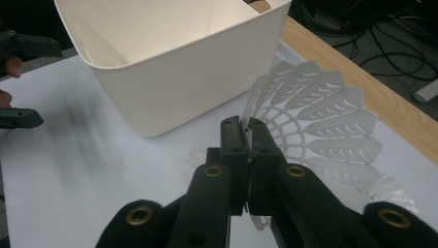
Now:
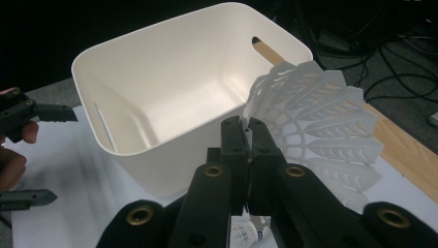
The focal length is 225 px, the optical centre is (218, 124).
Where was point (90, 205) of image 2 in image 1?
[78, 147]
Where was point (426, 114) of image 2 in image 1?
[411, 90]
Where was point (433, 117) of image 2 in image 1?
[418, 93]
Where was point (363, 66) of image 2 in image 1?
[353, 45]
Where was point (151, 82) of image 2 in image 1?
[138, 30]
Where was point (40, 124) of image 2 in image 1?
[26, 76]
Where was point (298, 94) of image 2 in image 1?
moved
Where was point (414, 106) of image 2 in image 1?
[401, 84]
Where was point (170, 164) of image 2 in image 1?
[156, 92]
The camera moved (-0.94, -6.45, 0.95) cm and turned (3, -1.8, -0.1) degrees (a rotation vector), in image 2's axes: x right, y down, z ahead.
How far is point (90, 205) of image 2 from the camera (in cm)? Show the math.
Same point in image 1: (78, 147)
Lens distortion: small
Corrected for the turn = (78, 147) rotated by (-3, 1.8, 0.1) degrees = (87, 158)
Parallax in y = 158 - 205 = -47 px
Pixels from centre = 158 - 124 = 34 px
Depth = (focal length · move down - pixels from centre · move ahead) / parallax = (225 · (-6.45) - 34 · 0.95) / (-47) = (-1451.25 - 32.3) / (-47) = -1483.55 / (-47) = 31.6 cm
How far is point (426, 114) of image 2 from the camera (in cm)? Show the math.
Same point in image 1: (411, 90)
Lens distortion: small
Corrected for the turn = (411, 90) rotated by (-3, 1.8, 0.1) degrees = (422, 102)
Parallax in y = 102 - 114 = -12 px
Pixels from centre = 102 - 124 = -22 px
Depth = (focal length · move down - pixels from centre · move ahead) / parallax = (225 · (-6.45) - (-22) · 0.95) / (-12) = (-1451.25 - (-20.9)) / (-12) = -1430.35 / (-12) = 119.2 cm
